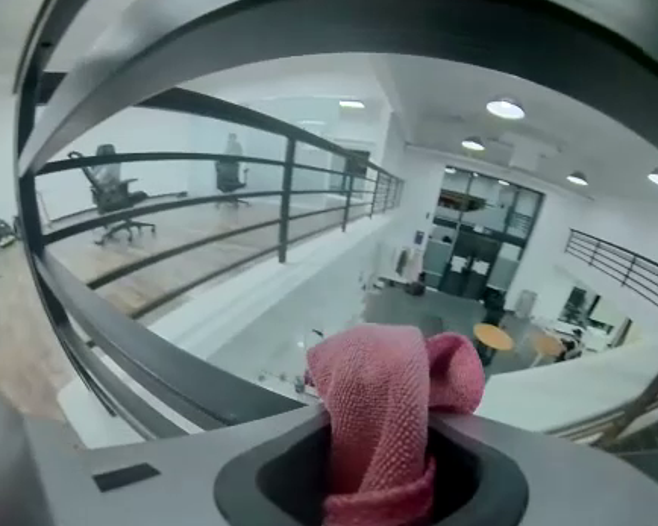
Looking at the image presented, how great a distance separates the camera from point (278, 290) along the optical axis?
4.592 feet

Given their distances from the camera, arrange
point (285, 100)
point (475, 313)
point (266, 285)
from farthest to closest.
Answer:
point (475, 313)
point (285, 100)
point (266, 285)

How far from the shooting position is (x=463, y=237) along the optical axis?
7155 mm

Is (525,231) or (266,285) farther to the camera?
(525,231)

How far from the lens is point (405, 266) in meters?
7.834

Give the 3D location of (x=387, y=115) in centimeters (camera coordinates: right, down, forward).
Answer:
(102.3, -290.7, 405.5)

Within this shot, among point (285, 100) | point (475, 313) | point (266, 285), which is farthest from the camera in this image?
point (475, 313)

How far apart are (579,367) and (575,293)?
7.961 m

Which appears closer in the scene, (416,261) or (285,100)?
(285,100)

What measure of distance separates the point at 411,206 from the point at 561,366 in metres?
6.700

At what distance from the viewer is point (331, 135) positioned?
15.300ft

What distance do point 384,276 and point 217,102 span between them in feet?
26.433

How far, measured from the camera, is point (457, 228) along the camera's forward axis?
717.5 cm

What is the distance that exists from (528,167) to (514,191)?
85.99 inches

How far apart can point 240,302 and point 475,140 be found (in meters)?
6.285

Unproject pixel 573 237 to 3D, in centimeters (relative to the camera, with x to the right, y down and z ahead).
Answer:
(793.8, -117.3, 498.9)

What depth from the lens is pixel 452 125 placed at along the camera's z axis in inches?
229.32

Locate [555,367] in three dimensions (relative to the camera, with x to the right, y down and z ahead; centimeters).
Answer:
(208.6, 94.1, 134.3)

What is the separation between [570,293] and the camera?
18.051ft

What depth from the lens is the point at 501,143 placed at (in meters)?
4.578

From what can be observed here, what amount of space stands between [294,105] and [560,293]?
10234 mm

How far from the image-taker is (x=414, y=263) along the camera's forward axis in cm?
758.6

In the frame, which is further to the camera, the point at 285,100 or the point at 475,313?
the point at 475,313
